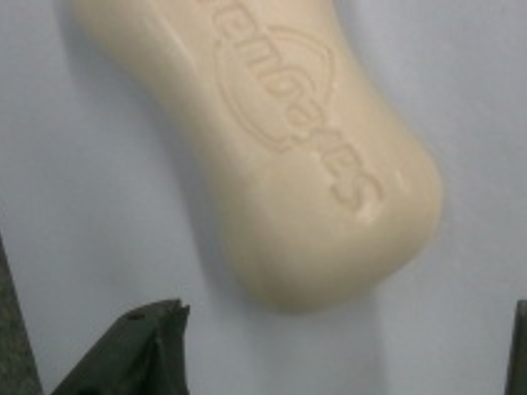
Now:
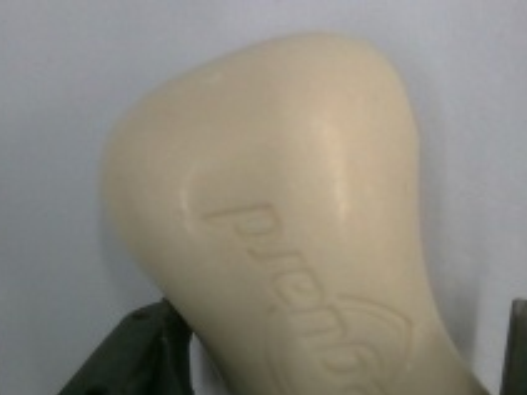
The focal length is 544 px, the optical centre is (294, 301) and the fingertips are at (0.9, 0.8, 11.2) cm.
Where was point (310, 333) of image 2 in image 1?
[251, 62]
